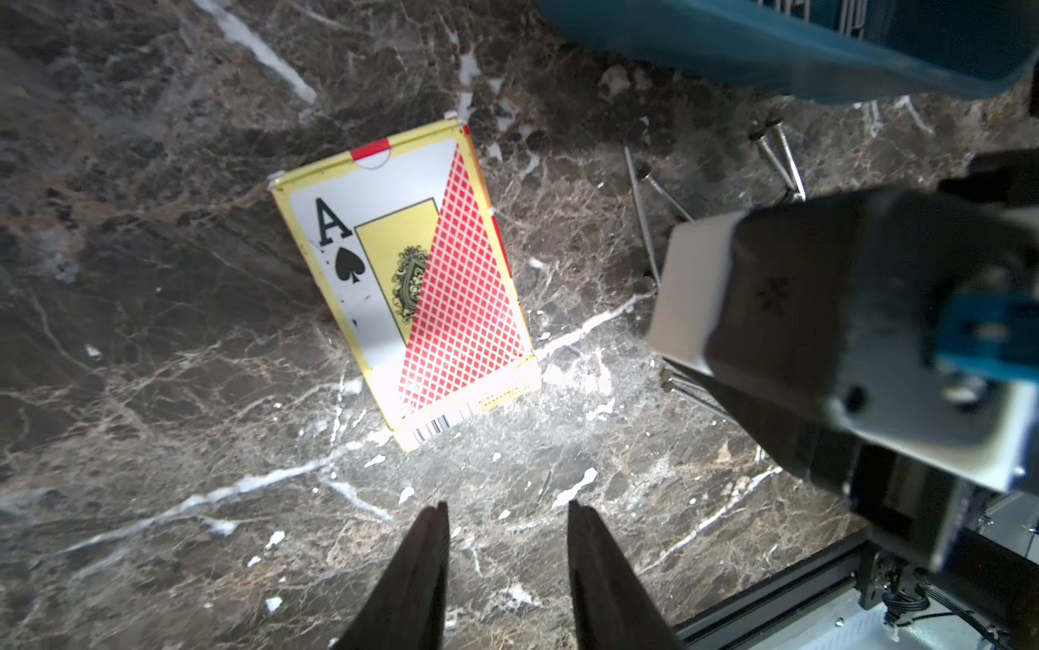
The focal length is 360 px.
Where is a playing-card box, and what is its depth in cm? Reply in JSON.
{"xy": [387, 213], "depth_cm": 12.5}
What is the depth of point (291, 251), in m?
0.134
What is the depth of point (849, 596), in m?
0.347
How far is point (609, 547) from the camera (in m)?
0.077
